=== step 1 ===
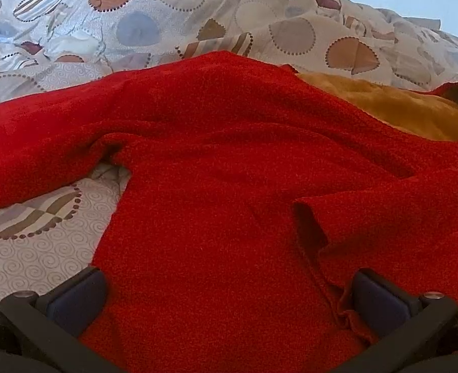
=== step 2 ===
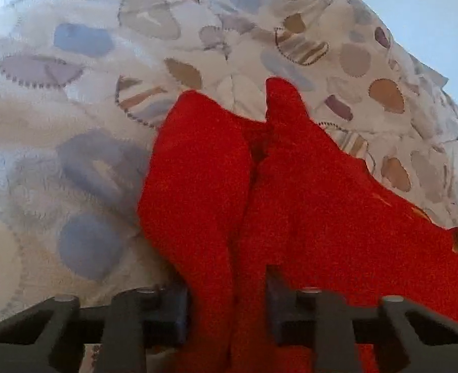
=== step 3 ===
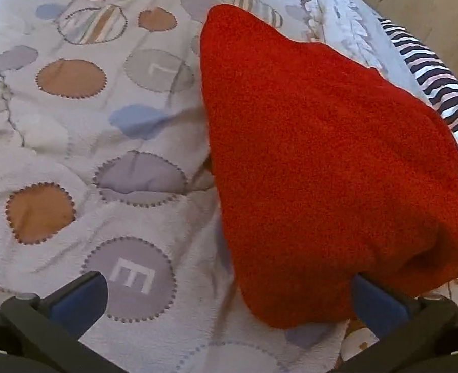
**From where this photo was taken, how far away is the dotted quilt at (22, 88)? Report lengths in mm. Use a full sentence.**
Judging by eye, the dotted quilt at (22, 88) is 297 mm from the camera.

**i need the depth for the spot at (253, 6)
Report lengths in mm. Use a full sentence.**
From where the picture was taken, the spot at (253, 6) is about 528 mm away.

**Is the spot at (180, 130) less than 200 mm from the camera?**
No.

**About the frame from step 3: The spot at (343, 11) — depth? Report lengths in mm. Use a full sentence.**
From where the picture was taken, the spot at (343, 11) is about 621 mm away.

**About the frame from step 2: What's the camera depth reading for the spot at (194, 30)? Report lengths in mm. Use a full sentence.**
Along the camera's viewing axis, the spot at (194, 30) is 374 mm out.

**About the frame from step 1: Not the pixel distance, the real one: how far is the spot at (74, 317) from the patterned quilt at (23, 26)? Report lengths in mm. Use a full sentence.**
The 3D distance between the spot at (74, 317) and the patterned quilt at (23, 26) comes to 494 mm.

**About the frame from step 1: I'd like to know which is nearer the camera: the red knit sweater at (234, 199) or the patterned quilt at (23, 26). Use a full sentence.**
Between the patterned quilt at (23, 26) and the red knit sweater at (234, 199), the nearer to the camera turns out to be the red knit sweater.

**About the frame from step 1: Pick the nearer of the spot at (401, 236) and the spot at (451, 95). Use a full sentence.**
The nearer to the camera, of the spot at (401, 236) and the spot at (451, 95), is the spot at (401, 236).

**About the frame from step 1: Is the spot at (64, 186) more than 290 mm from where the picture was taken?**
No.

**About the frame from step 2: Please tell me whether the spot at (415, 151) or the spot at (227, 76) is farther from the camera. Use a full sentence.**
When the spot at (415, 151) and the spot at (227, 76) are compared by camera distance, the farther is the spot at (415, 151).

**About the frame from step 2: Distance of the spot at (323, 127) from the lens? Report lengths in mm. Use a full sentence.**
The distance from the camera to the spot at (323, 127) is 375 mm.

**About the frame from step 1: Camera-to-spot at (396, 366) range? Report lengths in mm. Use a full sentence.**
The camera is separated from the spot at (396, 366) by 63 mm.

